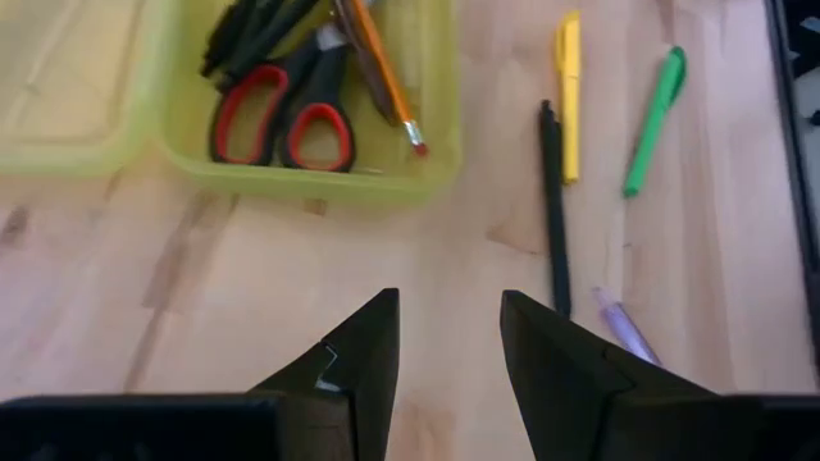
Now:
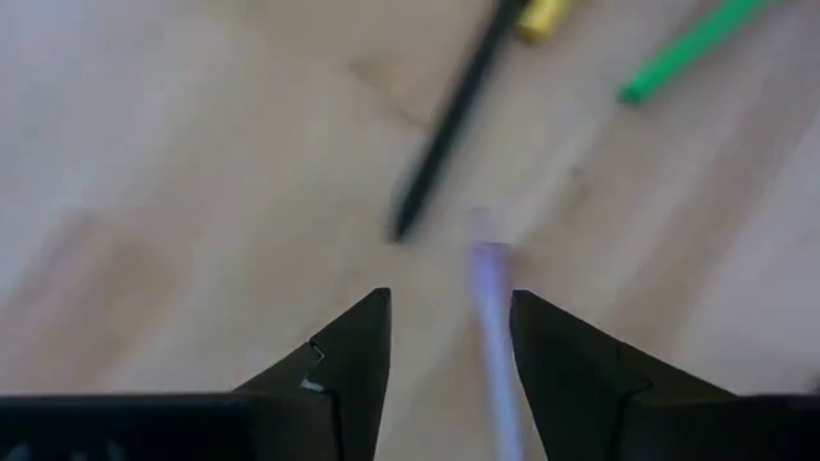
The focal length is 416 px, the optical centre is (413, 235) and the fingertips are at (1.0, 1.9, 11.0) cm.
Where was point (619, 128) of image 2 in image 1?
[634, 212]
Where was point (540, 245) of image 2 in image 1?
[634, 298]
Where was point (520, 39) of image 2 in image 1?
[565, 185]
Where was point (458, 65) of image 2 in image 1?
[541, 212]
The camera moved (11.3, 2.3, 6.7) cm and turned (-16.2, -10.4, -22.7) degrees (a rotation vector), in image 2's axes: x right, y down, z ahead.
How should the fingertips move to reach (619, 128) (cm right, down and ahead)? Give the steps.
Match in image 1: (634, 212)
Lens distortion: small
Without the rotation = (634, 212) rotated by (16.2, 10.4, 22.7) degrees = (764, 202)
Disparity in x = 764 − 619 = 145 px
Pixels from centre = 764 − 413 = 351 px
Depth = (focal length × move right − pixels from centre × move ahead) / disparity = (416 × 11.3 − 351 × 6.7) / 145 = (4700.8 − 2351.7) / 145 = 2349.1 / 145 = 16.2 cm
Right of the camera = (x − centre x) × depth / focal length = (619 − 413) × 16.2 / 416 = 8.0 cm
Down from the camera = (y − centre y) × depth / focal length = (128 − 235) × 16.2 / 416 = -4.2 cm
Offset = (right, down, depth) − fingertips = (8.0, -4.2, 16.2) − (1.0, 1.9, 11.0) = (7.0, -6.1, 5.2) cm
Between the fingers? no
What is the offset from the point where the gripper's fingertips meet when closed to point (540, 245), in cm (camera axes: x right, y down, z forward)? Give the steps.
Match in image 1: (634, 298)
Lens distortion: small
Without the rotation = (634, 298) rotated by (16.2, 10.4, 22.7) degrees = (707, 286)
Disparity in x = 707 − 540 = 167 px
Pixels from centre = 707 − 413 = 294 px
Depth = (focal length × move right − pixels from centre × move ahead) / disparity = (416 × 11.3 − 294 × 6.7) / 167 = (4700.8 − 1969.8) / 167 = 2731 / 167 = 16.4 cm
Right of the camera = (x − centre x) × depth / focal length = (540 − 413) × 16.4 / 416 = 5.0 cm
Down from the camera = (y − centre y) × depth / focal length = (245 − 235) × 16.4 / 416 = 0.4 cm
Offset = (right, down, depth) − fingertips = (5.0, 0.4, 16.4) − (1.0, 1.9, 11.0) = (4.0, -1.5, 5.4) cm
Between the fingers? no
